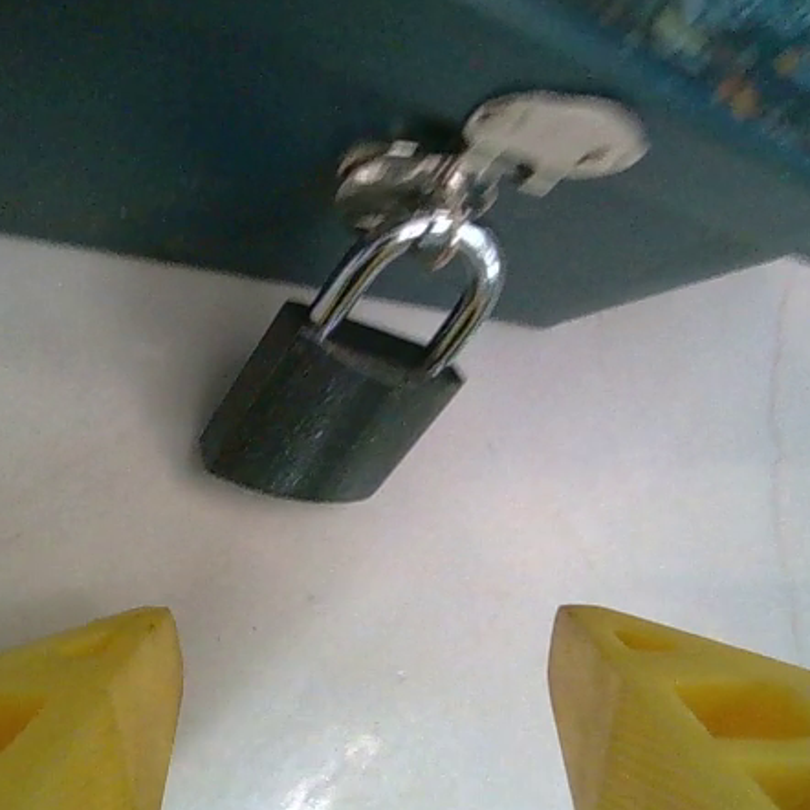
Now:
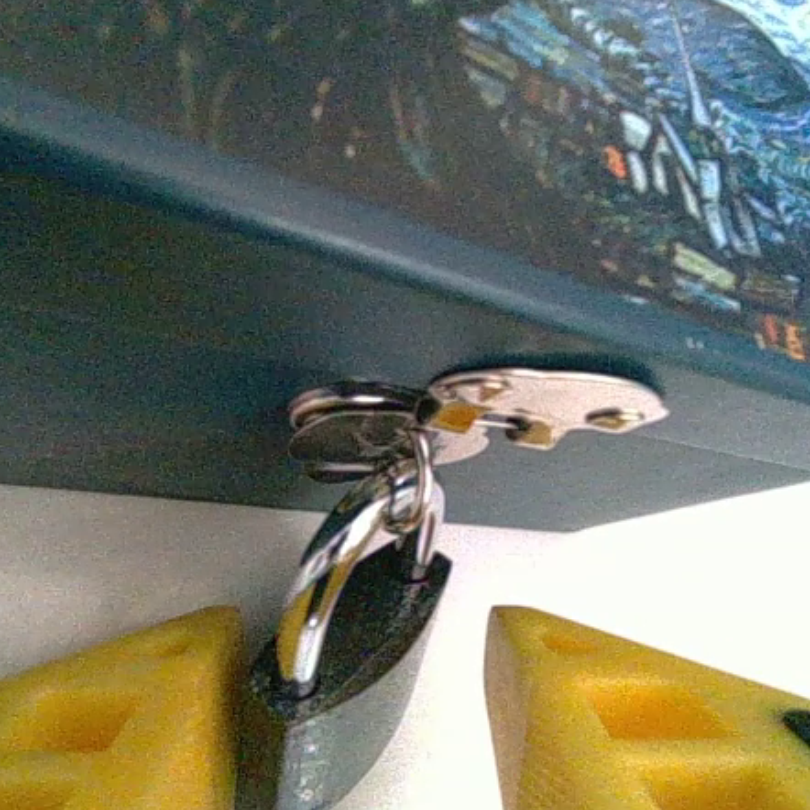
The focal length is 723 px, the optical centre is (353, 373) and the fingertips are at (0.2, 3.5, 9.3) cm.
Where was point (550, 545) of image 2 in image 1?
[530, 338]
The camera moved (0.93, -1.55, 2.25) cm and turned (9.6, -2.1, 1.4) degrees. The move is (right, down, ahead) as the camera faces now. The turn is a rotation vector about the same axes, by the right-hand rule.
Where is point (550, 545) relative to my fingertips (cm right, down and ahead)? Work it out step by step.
Match in image 1: (530, 338)
Lens distortion: small
Corrected for the turn = (530, 338) rotated by (-9.6, 2.1, -1.4) degrees = (560, 455)
Shift in y = 455 − 545 = -90 px
Pixels from centre = 455 − 373 = 82 px
Depth = (focal length × move down − pixels from centre × move ahead) / shift = (723 × (-1.55) − 82 × 2.25) / (-90) = (-1120.65 − 184.5) / (-90) = -1305.15 / (-90) = 14.5 cm
Right of the camera = (x − centre x) × depth / focal length = (550 − 353) × 14.5 / 723 = 4.0 cm
Down from the camera = (y − centre y) × depth / focal length = (545 − 373) × 14.5 / 723 = 3.4 cm
From the fingertips = (right, down, depth) − fingertips = (4.0, 3.4, 14.5) − (0.2, 3.5, 9.3) = (3.8, -0.1, 5.2) cm
Is that point where the fingertips would close? no
